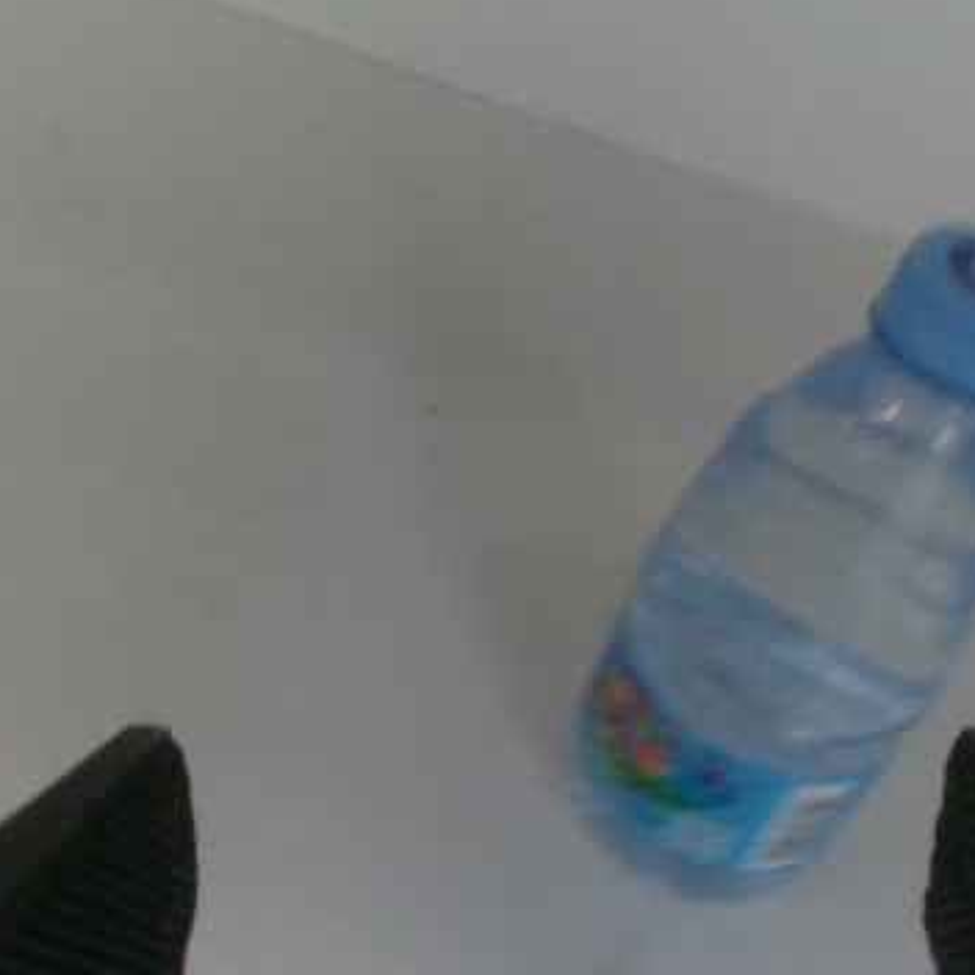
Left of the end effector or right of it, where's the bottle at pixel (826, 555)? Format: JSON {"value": "right"}
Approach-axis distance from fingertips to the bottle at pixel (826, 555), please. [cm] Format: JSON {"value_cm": 9.8}
